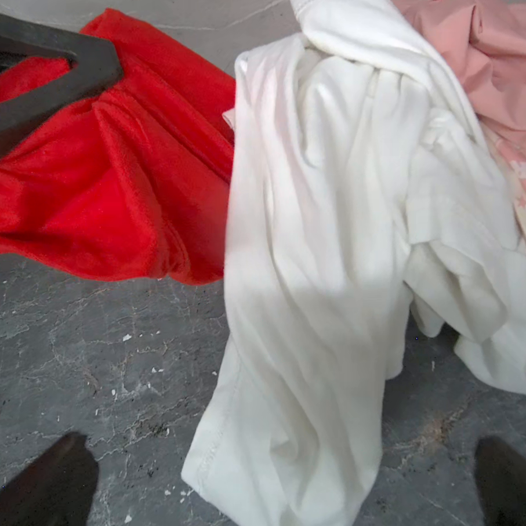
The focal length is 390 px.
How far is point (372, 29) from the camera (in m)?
0.173
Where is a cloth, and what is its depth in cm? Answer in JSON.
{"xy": [100, 194], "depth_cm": 16.0}
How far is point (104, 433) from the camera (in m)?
0.269
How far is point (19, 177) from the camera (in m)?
0.148
